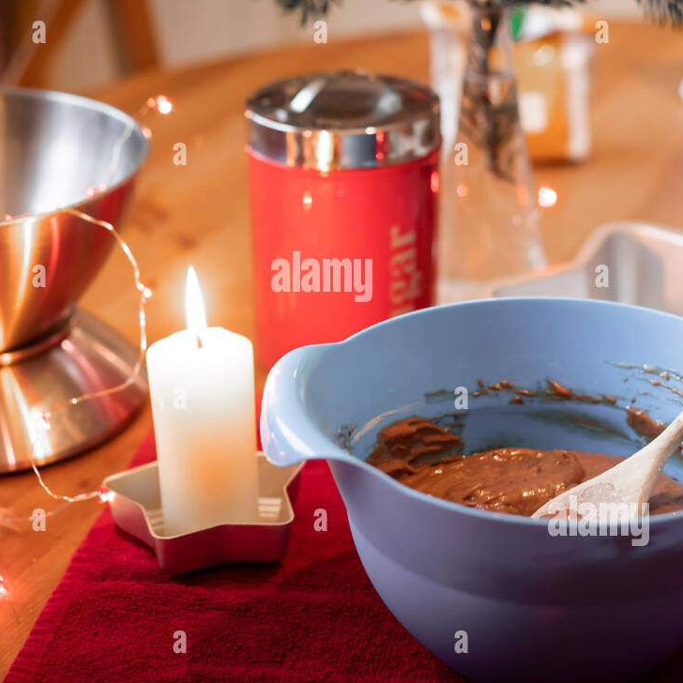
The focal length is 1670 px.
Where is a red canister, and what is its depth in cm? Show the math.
Position in the image: (341, 205)
Edge pixels: (318, 340), (359, 71)
Span in pixels = √((359 - 318)² + (340 - 71)²) = 272 px
Real span ≈ 15.6 cm
Distance = focal length · real span / span in pixels = 1670 · 15.6 / 272 = 95.8 cm
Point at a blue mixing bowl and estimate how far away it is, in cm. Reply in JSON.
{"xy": [515, 557], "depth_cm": 71.8}
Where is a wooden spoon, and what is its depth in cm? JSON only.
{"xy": [670, 439], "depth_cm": 79.7}
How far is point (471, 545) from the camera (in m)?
0.722
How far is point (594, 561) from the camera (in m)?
0.715
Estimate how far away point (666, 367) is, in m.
0.843
